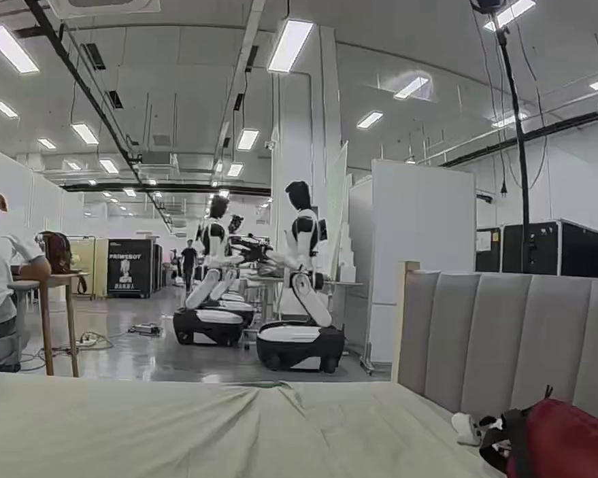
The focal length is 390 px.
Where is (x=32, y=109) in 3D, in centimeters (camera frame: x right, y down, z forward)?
(-501.8, -288.7, 625.1)

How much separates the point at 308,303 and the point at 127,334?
2.133 m

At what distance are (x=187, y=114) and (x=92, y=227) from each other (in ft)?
10.240

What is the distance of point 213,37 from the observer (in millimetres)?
6137

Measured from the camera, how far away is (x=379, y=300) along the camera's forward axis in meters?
3.212

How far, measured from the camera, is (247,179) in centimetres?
794.4

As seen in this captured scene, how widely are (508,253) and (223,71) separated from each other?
5.631m

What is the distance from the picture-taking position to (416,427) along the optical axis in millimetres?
784

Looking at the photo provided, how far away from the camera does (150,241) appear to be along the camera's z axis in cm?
709.8

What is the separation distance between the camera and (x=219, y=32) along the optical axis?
6039 mm

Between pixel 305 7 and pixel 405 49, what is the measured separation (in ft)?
6.984

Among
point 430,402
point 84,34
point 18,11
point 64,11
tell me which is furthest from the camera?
point 84,34

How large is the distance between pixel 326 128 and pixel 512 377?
600.5 cm

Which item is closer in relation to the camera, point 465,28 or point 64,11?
point 64,11

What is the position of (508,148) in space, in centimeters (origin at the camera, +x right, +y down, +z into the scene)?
(424.4, -192.8, 717.3)

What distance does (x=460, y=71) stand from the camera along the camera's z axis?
7203 mm

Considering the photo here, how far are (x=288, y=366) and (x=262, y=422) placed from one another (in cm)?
227.3

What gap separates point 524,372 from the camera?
691 mm

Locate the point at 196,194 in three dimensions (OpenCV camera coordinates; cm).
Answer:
(-205.1, -93.8, 773.5)

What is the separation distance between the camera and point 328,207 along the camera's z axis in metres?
4.216

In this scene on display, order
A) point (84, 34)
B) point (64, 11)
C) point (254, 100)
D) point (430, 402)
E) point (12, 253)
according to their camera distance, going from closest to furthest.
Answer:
1. point (430, 402)
2. point (12, 253)
3. point (64, 11)
4. point (84, 34)
5. point (254, 100)

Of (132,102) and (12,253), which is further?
(132,102)

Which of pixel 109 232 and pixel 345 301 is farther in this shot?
pixel 109 232
